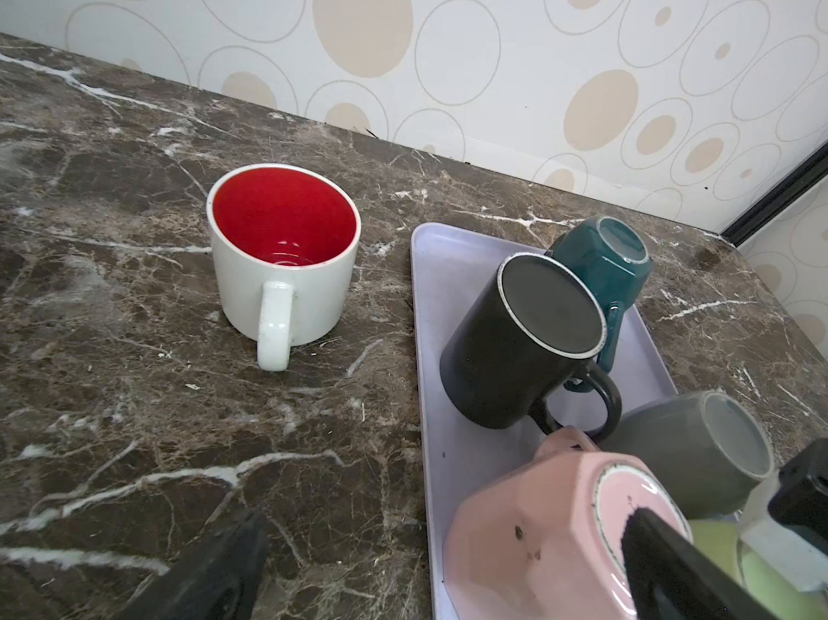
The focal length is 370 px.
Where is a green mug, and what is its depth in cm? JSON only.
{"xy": [600, 248], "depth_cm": 26.3}
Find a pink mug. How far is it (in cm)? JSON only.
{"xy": [539, 590], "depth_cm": 14.4}
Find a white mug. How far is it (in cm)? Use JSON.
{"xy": [281, 214], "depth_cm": 25.6}
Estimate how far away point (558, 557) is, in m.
0.138
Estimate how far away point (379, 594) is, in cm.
19.8
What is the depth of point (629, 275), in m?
0.264
